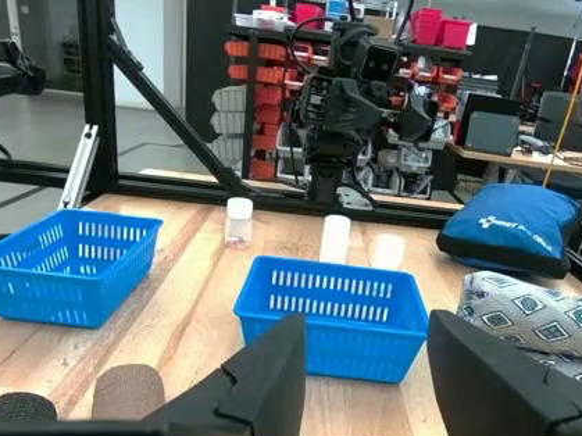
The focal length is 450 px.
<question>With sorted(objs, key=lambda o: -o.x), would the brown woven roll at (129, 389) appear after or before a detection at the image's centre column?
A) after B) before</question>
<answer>A) after</answer>
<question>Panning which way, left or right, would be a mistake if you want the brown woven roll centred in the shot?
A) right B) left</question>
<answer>A) right</answer>
